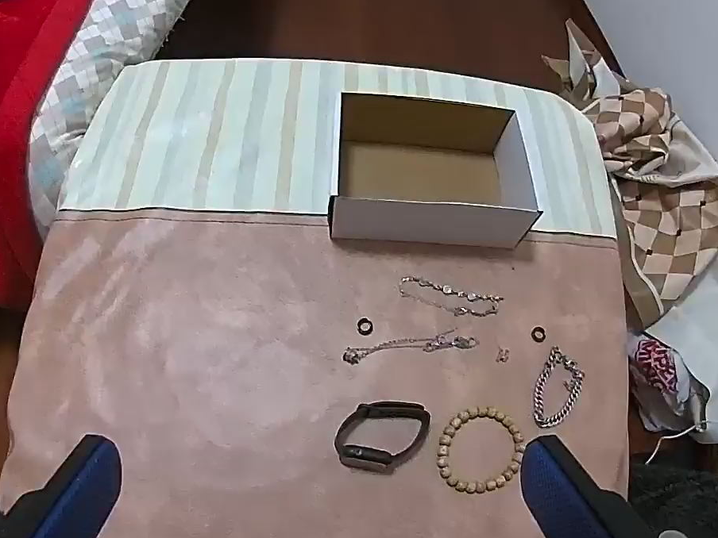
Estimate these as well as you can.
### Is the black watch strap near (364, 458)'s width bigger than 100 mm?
no

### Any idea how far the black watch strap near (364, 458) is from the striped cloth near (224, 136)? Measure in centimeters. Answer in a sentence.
The actual distance between the black watch strap near (364, 458) and the striped cloth near (224, 136) is close to 34.8 cm.

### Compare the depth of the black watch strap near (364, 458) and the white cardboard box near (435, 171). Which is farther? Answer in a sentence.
Of the black watch strap near (364, 458) and the white cardboard box near (435, 171), the one with the larger depth is the white cardboard box.

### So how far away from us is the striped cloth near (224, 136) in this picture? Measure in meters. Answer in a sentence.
In camera coordinates, the striped cloth near (224, 136) has a depth of 0.489 m.

